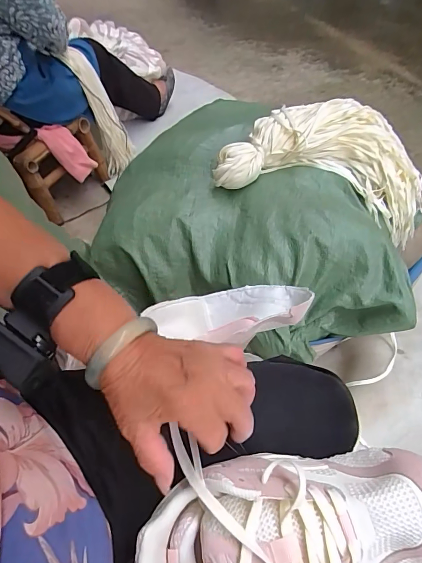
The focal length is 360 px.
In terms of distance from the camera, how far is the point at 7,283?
10.89 inches

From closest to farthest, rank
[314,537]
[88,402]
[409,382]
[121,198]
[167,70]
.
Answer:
[314,537] < [88,402] < [409,382] < [121,198] < [167,70]

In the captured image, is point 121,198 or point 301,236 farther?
point 121,198

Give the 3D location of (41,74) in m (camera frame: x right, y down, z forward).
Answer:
(-0.454, -0.555, 1.027)

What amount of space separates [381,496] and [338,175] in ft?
2.101

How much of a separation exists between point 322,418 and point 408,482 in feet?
0.266

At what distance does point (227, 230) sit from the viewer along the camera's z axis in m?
0.749

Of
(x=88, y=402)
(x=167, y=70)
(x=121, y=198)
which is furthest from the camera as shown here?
(x=167, y=70)

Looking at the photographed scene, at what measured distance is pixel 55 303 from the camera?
0.263m

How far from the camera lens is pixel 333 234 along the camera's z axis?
0.648m

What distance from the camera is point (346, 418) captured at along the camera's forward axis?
32.7cm

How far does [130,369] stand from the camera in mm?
257

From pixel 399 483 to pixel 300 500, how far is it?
78 mm

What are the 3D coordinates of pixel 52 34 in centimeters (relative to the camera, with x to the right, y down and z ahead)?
(-39.6, -61.9, 96.2)

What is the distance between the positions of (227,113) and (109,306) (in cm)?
81.6

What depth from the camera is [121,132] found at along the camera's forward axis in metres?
1.288

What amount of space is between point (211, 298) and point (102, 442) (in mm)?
273

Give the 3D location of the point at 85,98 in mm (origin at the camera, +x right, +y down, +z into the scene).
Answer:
(-389, -570, 1183)

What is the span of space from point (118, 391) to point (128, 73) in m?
1.535

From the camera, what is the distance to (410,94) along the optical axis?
1.764m

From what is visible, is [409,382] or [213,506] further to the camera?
[409,382]

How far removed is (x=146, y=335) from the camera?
0.278m

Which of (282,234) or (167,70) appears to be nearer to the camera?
(282,234)
